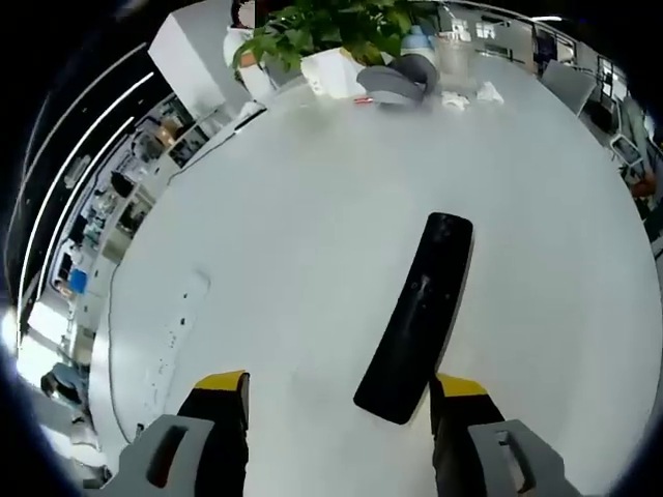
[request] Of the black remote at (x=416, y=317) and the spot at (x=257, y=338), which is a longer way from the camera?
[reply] Comparing the black remote at (x=416, y=317) with the spot at (x=257, y=338), the object at greater depth is the spot at (x=257, y=338).
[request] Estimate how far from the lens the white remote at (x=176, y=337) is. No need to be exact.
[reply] The camera sees the white remote at (x=176, y=337) at a depth of 20cm.
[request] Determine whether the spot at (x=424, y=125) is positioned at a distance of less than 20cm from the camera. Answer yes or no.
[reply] No.
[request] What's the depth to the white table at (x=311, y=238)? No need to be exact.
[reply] The white table at (x=311, y=238) lies at roughly 20cm from the camera.
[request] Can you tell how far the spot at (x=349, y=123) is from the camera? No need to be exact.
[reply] The image puts the spot at (x=349, y=123) at a depth of 30cm.
